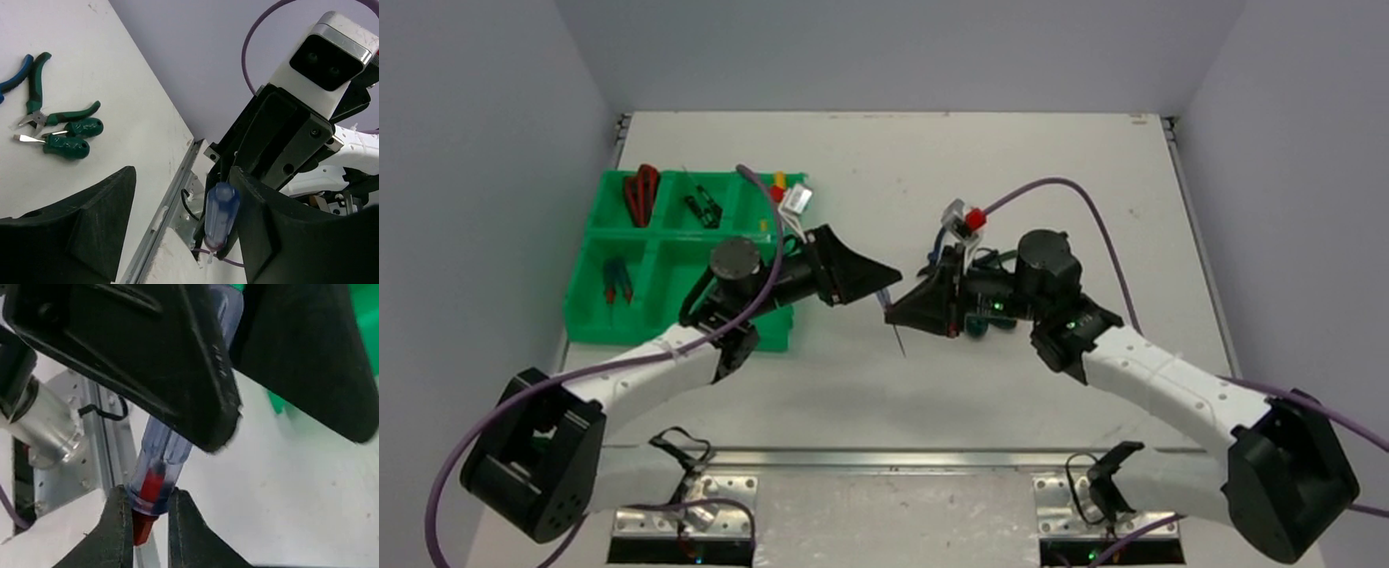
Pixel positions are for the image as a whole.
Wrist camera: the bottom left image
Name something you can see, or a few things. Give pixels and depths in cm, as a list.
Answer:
- screwdriver [168, 452]: 12.7 cm

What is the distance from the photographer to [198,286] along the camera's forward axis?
0.10m

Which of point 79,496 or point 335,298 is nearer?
point 335,298

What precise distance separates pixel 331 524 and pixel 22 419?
0.31m

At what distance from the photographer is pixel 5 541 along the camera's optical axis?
0.49 m

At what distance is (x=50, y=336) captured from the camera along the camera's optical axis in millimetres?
132

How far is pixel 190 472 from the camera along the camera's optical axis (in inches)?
17.06

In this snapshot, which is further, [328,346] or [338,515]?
[338,515]

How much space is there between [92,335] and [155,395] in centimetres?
3.0

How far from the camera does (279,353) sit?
0.558 feet

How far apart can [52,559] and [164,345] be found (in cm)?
39.0

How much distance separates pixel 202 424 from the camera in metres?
0.10

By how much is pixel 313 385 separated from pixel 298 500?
0.23 metres

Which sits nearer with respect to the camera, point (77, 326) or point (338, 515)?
point (77, 326)

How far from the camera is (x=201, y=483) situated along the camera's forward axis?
422 mm

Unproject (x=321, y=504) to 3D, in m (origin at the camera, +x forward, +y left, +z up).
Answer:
(0.363, -0.103, -0.062)

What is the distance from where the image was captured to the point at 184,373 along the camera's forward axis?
0.11 metres

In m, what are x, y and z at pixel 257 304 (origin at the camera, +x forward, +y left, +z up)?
(0.176, -0.026, 0.046)
